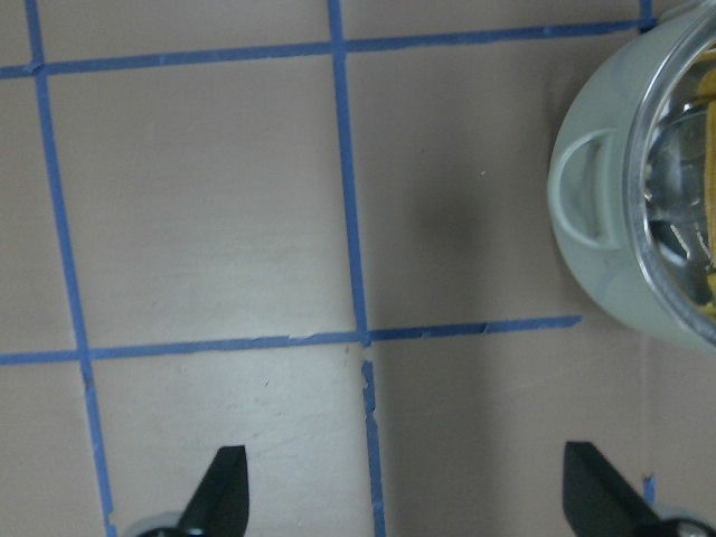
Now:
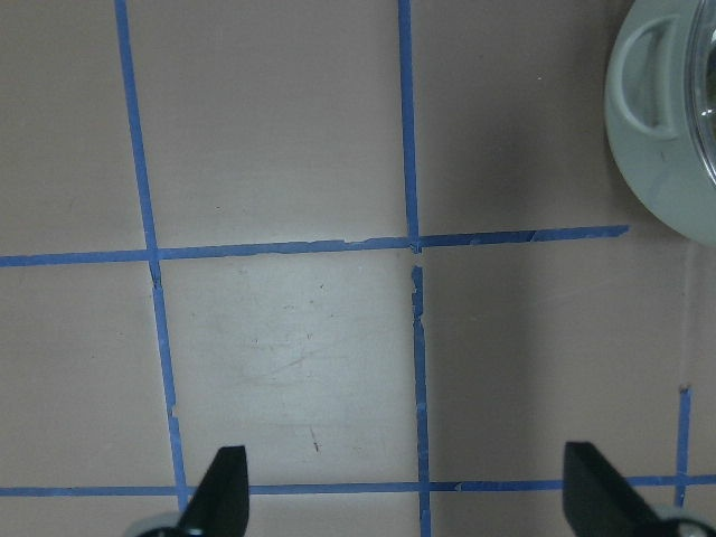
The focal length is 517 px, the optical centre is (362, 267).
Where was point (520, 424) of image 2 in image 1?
[480, 521]
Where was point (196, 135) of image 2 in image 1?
[129, 230]
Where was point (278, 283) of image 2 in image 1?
[220, 382]
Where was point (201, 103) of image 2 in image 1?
[134, 197]
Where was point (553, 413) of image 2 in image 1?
[513, 508]
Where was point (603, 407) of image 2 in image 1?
hidden
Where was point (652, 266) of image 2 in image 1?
[608, 355]
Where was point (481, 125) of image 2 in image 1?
[427, 217]
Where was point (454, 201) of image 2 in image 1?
[403, 294]
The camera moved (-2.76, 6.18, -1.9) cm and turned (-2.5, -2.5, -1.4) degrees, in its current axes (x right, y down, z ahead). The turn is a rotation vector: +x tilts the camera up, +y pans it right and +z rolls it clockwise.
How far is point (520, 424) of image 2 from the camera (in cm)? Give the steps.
In image 1: (480, 521)
Lens distortion: small
Corrected for the turn = (480, 521) rotated by (2.5, 2.5, 1.4) degrees = (495, 499)
Parallax in y = 499 - 424 = 75 px
Pixels from centre = 499 - 267 = 232 px
Depth = (focal length × move down - pixels from centre × move ahead) / parallax = (517 × 6.18 - 232 × (-1.9)) / 75 = (3195.06 - (-440.8)) / 75 = 3635.86 / 75 = 48.5 cm
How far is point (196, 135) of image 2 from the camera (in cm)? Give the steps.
In image 1: (129, 230)
Lens distortion: small
Corrected for the turn = (129, 230) rotated by (2.5, 2.5, 1.4) degrees = (156, 203)
Parallax in y = 203 - 135 = 68 px
Pixels from centre = 203 - 267 = -64 px
Depth = (focal length × move down - pixels from centre × move ahead) / parallax = (517 × 6.18 - (-64) × (-1.9)) / 68 = (3195.06 - 121.6) / 68 = 3073.46 / 68 = 45.2 cm
